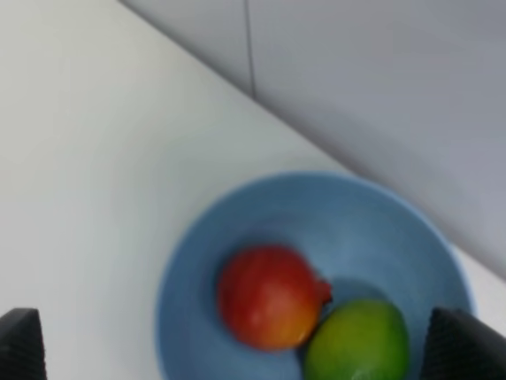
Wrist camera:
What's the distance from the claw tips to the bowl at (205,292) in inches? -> 12
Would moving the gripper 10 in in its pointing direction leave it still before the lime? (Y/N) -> N.
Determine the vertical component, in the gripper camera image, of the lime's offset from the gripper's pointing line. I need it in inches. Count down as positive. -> 6
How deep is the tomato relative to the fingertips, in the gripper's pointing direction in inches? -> 9
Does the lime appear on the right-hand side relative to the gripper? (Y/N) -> Y.
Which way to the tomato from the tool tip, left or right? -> right
